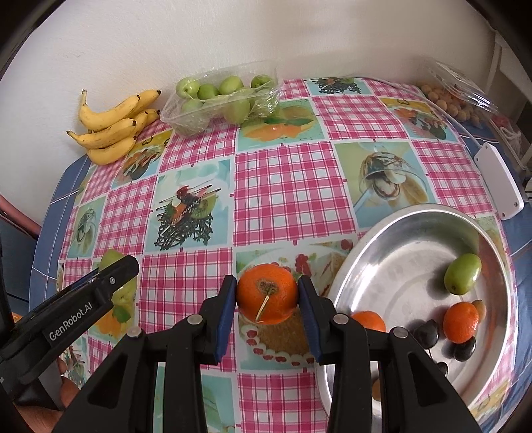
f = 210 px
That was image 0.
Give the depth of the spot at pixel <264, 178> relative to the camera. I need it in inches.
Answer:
Around 9.0 inches
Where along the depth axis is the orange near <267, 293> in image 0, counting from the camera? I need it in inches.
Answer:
Around 4.1 inches
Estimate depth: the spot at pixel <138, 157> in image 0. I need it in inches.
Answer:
Around 12.1 inches
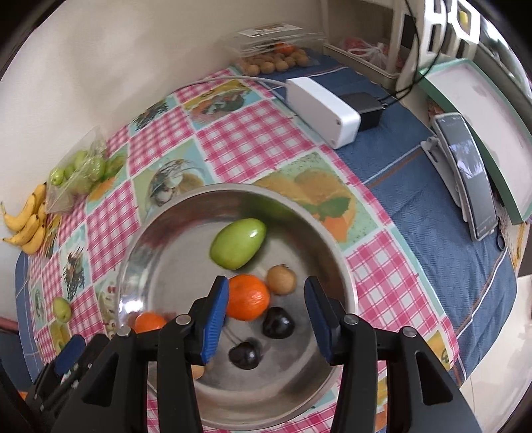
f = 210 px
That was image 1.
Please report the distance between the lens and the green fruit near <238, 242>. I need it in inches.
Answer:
Around 6.7 inches
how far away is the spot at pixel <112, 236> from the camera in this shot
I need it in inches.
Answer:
Around 9.2 inches
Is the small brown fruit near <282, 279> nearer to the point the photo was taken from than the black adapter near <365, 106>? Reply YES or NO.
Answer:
YES
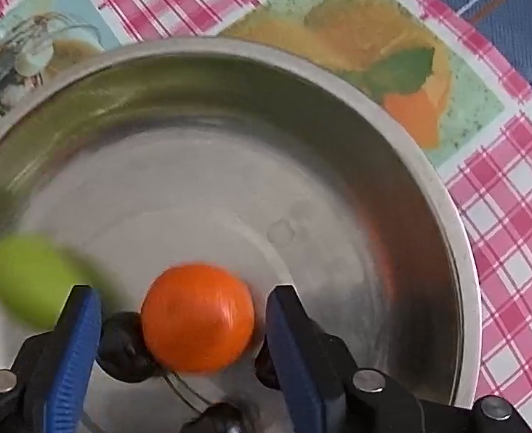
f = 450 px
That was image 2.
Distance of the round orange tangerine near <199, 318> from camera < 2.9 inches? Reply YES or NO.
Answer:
NO
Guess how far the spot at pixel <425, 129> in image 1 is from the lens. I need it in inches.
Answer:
Around 8.6 inches
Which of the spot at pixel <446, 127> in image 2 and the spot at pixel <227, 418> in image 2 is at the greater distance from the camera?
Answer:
The spot at pixel <446, 127> in image 2
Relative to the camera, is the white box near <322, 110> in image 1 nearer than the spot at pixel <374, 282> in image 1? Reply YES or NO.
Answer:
NO
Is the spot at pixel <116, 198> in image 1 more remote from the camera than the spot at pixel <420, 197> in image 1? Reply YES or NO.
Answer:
YES
